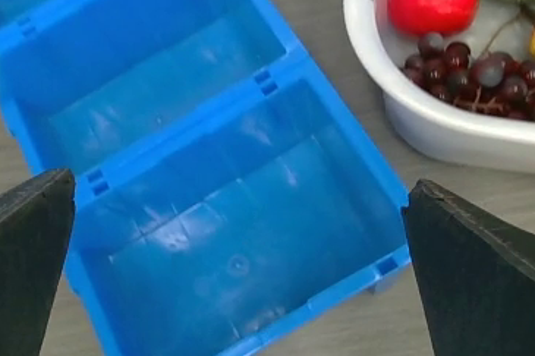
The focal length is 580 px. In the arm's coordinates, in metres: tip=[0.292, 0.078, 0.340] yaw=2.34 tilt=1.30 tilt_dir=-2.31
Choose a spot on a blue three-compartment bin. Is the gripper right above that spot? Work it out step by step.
Blue three-compartment bin: at (239, 205)
Spot straight below the gripper: (316, 295)
Offset right in the image ≈ -0.070 m
Offset up in the image ≈ 0.087 m
Image right, in the arm's axes = (cos(yaw), sin(yaw)) = (cos(2.34), sin(2.34)) = (-0.696, 0.718)
Image up, in the arm's axes = (-sin(yaw), cos(yaw)) = (-0.718, -0.696)
Move = offset right × image right + offset up × image up = -0.070 × (-0.696, 0.718) + 0.087 × (-0.718, -0.696) = (-0.014, -0.111) m
Target = tip + move = (0.292, 0.078) + (-0.014, -0.111) = (0.278, -0.033) m
Distance to move = √((-0.014)² + (-0.111)²) = 0.112 m
Lined up (within 0.02 m)? 0.112 ≥ 0.02, so no
